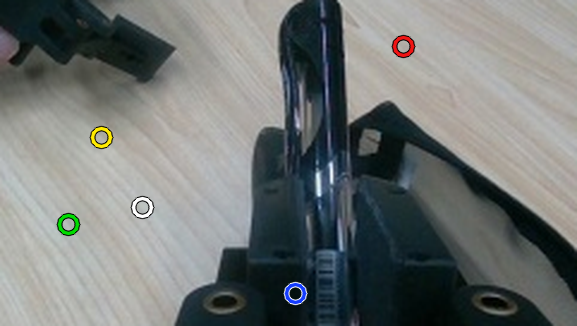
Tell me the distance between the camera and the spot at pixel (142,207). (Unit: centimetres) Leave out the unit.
23.8
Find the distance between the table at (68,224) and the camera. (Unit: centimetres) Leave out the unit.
22.7
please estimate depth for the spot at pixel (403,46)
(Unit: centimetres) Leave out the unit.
34.1
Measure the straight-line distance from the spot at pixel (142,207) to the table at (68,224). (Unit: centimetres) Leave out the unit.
3.3
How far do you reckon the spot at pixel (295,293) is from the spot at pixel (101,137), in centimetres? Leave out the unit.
21.0
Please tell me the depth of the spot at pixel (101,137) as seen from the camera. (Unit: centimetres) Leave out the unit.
26.1
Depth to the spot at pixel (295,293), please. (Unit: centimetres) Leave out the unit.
7.7
